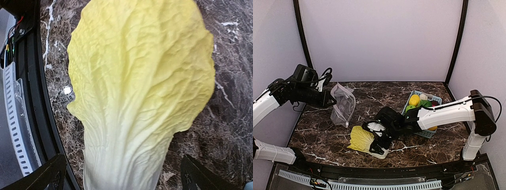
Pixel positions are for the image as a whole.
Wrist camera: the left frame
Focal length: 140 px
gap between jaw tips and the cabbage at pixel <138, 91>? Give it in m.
0.059
